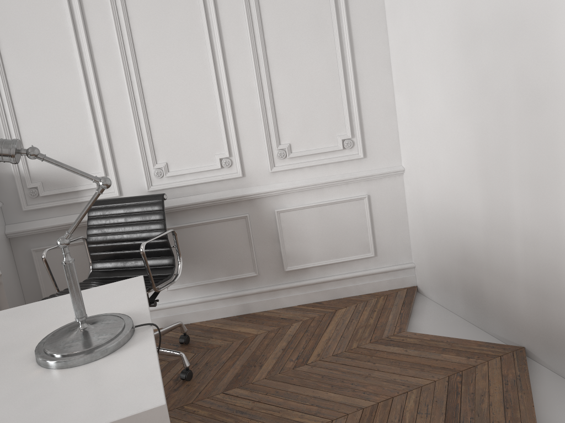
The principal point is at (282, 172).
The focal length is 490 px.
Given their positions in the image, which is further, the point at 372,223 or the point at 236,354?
the point at 372,223

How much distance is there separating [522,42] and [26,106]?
264 centimetres

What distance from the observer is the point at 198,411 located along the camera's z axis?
2228 millimetres

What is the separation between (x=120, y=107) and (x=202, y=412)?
174 cm

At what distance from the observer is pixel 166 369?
262 centimetres

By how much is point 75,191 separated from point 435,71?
7.21 ft

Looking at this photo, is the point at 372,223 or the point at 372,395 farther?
the point at 372,223

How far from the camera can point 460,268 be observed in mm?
2699

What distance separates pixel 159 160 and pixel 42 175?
701mm

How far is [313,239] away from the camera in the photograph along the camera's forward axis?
10.1 ft

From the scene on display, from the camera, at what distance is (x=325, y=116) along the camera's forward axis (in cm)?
298

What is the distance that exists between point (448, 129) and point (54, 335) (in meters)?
2.04

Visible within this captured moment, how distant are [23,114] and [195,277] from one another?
142 centimetres

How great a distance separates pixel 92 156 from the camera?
293 cm

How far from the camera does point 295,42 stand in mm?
2898

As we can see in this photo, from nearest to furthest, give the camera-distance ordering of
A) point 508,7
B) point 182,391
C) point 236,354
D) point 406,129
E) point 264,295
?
1. point 508,7
2. point 182,391
3. point 236,354
4. point 406,129
5. point 264,295

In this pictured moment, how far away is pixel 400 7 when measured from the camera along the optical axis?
2749mm

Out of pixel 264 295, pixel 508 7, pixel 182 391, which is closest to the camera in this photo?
pixel 508 7

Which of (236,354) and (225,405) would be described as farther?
(236,354)

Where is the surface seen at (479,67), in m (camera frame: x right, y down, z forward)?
(0.91, -0.49, 2.26)

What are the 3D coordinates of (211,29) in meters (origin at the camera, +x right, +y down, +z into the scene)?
(-0.42, -0.84, 2.86)

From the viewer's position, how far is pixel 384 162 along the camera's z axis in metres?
3.05

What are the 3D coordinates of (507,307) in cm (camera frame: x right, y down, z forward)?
(111, 67, 240)
